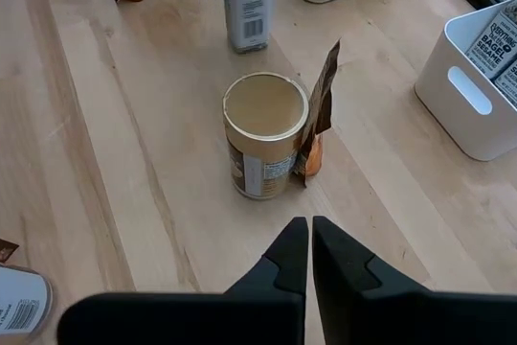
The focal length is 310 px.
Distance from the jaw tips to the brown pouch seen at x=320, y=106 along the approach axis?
approx. 0.12 metres

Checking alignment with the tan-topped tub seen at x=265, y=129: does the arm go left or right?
left

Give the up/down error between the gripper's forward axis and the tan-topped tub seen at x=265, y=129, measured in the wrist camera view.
up: 0.01 metres

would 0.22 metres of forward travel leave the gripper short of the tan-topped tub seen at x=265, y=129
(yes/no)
no

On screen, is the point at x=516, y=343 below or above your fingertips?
below

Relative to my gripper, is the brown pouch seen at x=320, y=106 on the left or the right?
right

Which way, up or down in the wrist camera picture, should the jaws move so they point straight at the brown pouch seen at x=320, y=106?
up

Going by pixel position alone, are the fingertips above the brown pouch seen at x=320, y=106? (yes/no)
no

